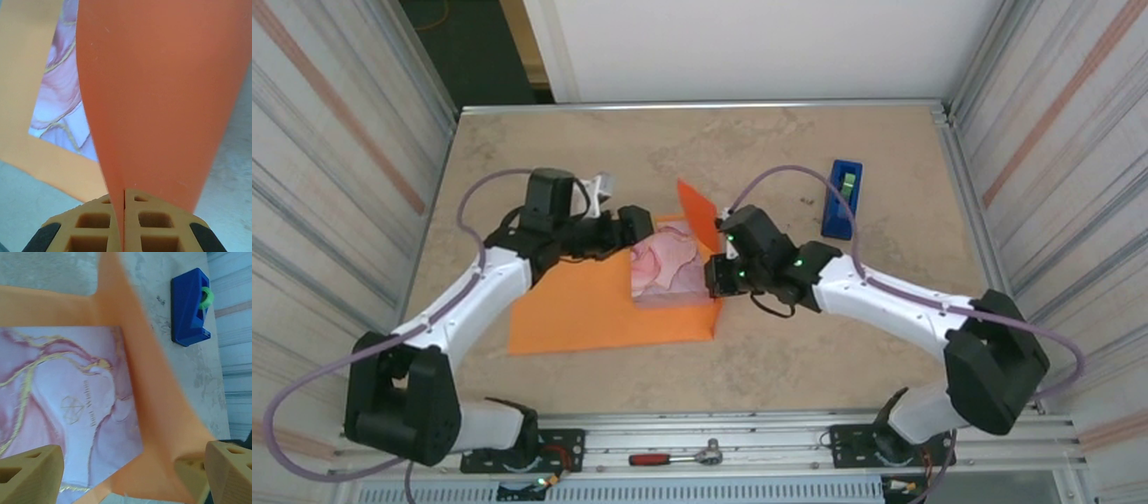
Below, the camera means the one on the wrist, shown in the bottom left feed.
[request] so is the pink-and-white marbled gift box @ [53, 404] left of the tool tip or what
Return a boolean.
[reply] True
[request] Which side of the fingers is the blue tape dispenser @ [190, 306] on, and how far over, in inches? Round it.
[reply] Right 5 inches
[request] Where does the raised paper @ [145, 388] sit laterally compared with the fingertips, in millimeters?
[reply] Right 15 millimeters
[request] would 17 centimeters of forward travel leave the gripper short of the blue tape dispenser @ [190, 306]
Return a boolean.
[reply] True
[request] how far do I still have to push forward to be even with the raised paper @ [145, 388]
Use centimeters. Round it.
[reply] ~13 centimeters
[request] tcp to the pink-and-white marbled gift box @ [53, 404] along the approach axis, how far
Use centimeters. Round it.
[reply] ~7 centimeters
